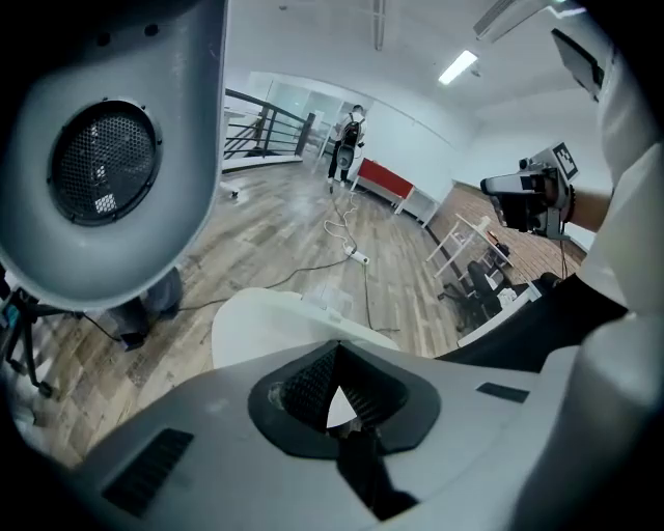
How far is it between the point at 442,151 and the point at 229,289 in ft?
15.127

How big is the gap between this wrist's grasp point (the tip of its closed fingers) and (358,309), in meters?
0.882

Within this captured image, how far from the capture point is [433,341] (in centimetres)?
98.3

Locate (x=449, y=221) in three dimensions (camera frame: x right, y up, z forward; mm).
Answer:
(2470, 940, 2880)

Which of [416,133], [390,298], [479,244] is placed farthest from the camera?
[416,133]

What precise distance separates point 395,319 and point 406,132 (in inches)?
157.87

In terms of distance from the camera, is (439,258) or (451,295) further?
(439,258)

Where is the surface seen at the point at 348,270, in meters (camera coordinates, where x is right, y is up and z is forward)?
(0.100, -0.040, 1.189)

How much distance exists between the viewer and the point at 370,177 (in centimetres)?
296.7

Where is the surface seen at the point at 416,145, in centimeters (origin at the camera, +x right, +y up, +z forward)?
(188.0, 275.6, 286.3)

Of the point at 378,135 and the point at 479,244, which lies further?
the point at 378,135

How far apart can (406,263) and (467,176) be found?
285.1 centimetres

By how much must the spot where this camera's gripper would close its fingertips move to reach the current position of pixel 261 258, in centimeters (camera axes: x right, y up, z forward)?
(-46.0, 9.2, 81.2)

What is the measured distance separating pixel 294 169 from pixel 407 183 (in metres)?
2.339

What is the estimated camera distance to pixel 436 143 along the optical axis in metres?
2.711

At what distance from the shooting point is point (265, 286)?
0.798m

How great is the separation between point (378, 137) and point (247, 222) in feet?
11.883

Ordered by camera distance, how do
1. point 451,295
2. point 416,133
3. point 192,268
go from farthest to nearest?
1. point 416,133
2. point 451,295
3. point 192,268

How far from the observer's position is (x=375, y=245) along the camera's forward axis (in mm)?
1705

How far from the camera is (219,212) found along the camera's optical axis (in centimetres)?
105.8

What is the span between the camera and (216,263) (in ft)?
2.471

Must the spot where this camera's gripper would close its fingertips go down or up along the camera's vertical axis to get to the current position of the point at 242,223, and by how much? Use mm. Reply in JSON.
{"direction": "up", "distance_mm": 371}

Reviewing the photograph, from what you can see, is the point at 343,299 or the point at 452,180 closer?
the point at 343,299

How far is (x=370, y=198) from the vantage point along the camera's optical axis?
3.437 meters

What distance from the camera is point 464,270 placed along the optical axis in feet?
7.106

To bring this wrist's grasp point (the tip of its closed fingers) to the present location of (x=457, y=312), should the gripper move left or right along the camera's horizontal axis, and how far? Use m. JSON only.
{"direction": "right", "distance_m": 1.301}

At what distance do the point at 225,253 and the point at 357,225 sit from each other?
1.485 metres
